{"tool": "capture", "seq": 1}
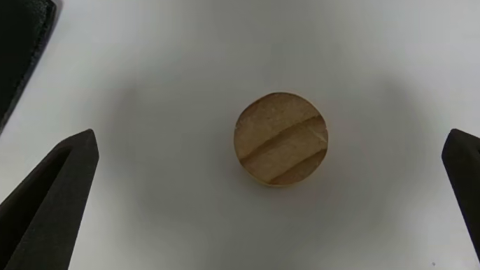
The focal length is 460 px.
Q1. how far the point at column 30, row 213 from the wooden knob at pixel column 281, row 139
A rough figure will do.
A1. 0.09 m

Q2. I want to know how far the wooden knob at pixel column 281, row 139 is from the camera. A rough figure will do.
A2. 0.16 m

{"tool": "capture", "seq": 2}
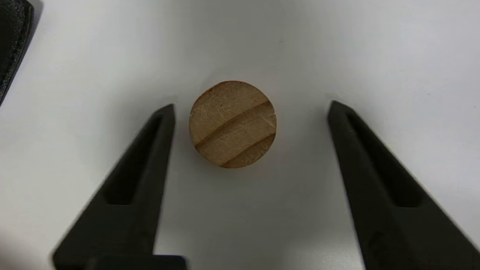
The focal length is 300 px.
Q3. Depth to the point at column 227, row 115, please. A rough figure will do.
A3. 0.12 m

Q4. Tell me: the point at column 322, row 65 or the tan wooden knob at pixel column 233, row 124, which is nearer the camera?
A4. The tan wooden knob at pixel column 233, row 124

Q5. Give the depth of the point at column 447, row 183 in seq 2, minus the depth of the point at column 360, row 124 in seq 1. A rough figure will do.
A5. -0.05 m

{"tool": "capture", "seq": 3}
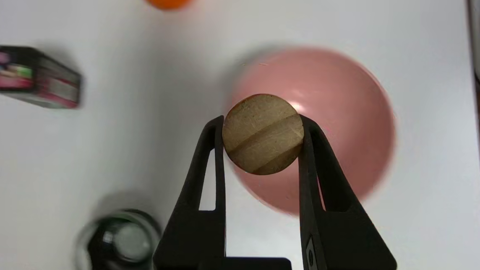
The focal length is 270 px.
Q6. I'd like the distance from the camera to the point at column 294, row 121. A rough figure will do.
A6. 0.11 m

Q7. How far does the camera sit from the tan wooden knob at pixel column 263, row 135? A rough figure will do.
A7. 0.11 m

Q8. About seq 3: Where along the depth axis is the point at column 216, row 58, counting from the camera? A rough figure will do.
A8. 0.33 m

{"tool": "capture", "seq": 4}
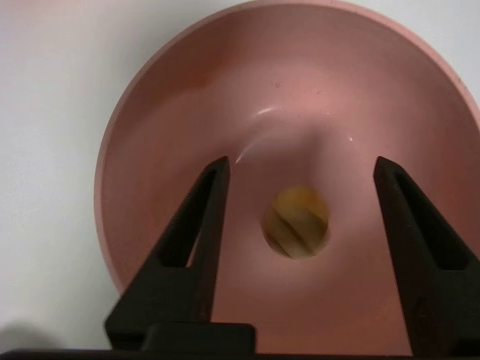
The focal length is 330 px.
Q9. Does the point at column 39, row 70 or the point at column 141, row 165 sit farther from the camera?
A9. The point at column 39, row 70

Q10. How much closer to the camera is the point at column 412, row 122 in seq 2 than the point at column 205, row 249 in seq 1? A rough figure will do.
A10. 0.04 m

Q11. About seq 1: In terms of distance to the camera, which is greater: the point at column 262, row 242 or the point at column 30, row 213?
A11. The point at column 262, row 242

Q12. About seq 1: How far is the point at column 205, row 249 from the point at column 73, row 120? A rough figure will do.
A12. 0.08 m

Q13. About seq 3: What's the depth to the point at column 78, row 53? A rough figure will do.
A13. 0.33 m

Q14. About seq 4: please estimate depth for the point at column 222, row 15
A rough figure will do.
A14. 0.13 m

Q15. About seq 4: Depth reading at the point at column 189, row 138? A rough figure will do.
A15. 0.17 m

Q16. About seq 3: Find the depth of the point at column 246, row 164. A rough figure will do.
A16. 0.11 m

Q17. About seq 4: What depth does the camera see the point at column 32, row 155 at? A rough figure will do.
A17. 0.22 m

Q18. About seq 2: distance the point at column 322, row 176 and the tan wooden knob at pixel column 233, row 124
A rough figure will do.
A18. 0.05 m

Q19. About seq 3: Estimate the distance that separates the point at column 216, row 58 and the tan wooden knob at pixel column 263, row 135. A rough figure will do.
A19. 0.25 m

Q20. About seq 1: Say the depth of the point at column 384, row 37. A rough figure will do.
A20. 0.19 m

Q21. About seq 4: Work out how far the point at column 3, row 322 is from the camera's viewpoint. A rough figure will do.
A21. 0.22 m

